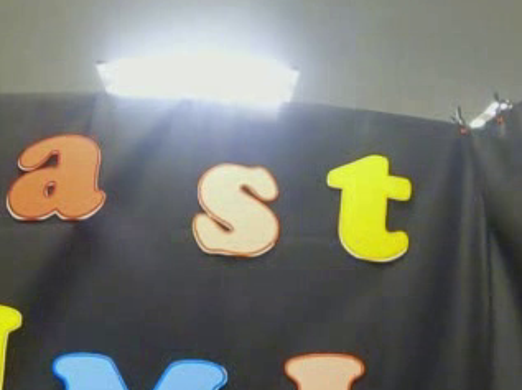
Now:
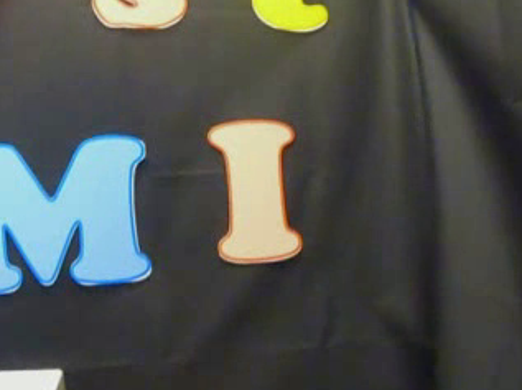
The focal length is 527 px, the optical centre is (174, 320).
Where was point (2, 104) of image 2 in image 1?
[105, 315]
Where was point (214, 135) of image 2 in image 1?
[291, 367]
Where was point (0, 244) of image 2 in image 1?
out of view
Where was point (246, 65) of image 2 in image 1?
[327, 292]
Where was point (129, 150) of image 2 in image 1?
[212, 376]
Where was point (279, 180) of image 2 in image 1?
out of view
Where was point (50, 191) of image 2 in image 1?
out of view
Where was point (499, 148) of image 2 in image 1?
out of view
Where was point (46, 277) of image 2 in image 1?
out of view
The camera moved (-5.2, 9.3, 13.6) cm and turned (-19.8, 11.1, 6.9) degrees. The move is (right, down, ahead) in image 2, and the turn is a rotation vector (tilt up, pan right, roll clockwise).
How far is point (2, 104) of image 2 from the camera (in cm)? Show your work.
Match in image 1: (105, 315)
Lens distortion: too large to triangulate
Depth ≈ 79.6 cm
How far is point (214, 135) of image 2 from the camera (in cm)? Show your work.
Match in image 1: (291, 367)
Lens distortion: too large to triangulate
Depth ≈ 86.7 cm
